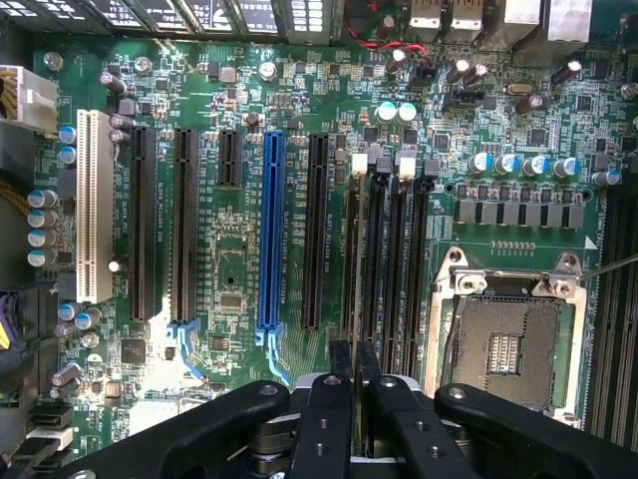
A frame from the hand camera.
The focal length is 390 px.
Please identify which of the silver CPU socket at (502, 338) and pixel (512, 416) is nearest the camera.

Pretty sure it's pixel (512, 416).

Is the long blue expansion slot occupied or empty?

It is empty.

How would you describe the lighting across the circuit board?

The lighting is uneven, with a bright glare on the lower left part of the board.

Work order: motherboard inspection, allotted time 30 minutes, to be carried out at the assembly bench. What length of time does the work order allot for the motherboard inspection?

The work order allots 30 minutes for the inspection.

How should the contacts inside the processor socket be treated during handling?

Avoid touching them.

